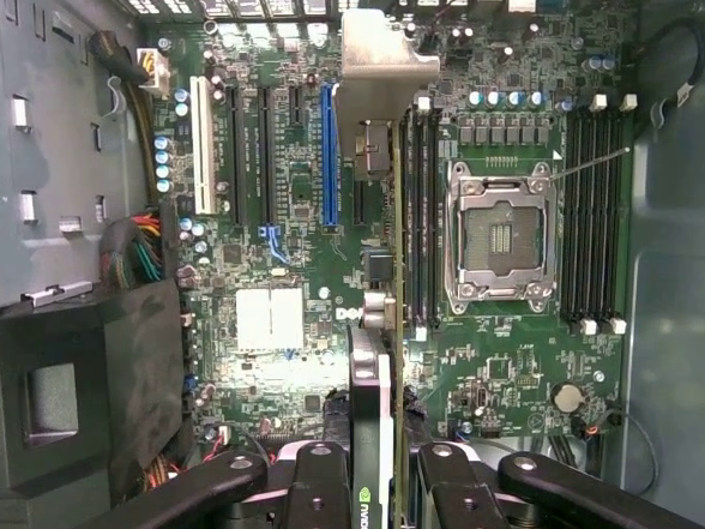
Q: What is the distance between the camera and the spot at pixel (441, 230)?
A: Estimated at 32.0 cm.
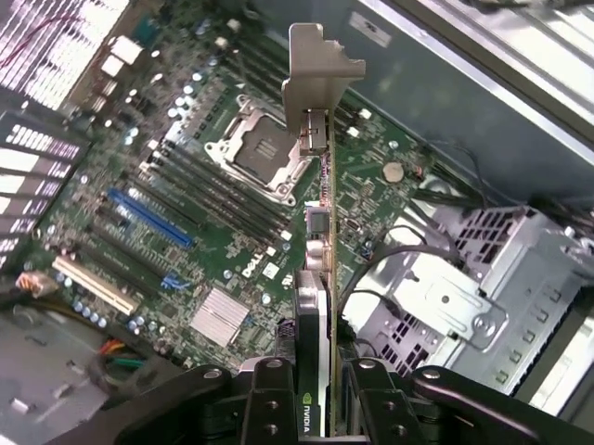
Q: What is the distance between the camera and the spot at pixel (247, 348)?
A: Estimated at 35.6 cm.
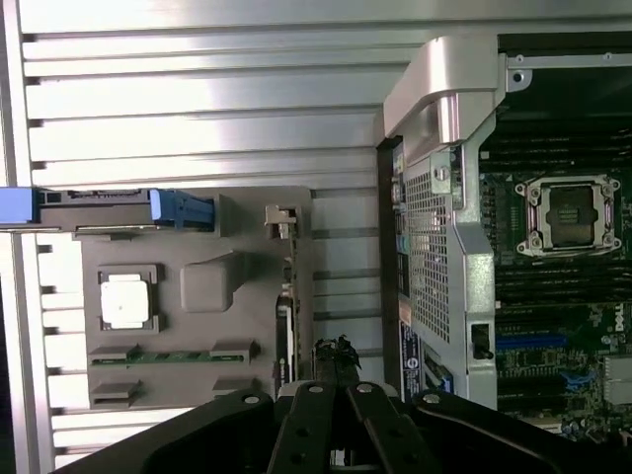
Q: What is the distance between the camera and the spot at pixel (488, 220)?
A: Estimated at 36.3 cm.
